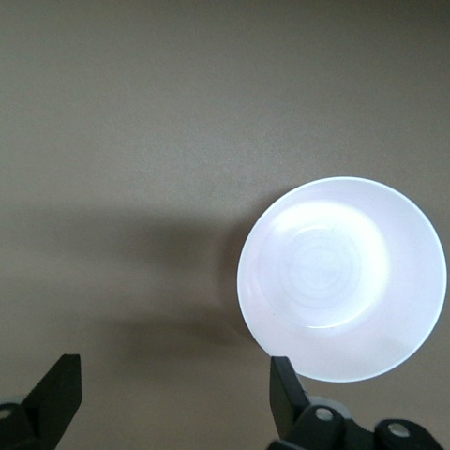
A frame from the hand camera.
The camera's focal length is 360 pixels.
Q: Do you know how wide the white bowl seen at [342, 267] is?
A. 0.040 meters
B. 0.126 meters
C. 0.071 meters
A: B
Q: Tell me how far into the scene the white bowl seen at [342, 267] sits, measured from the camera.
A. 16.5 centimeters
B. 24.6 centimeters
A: B
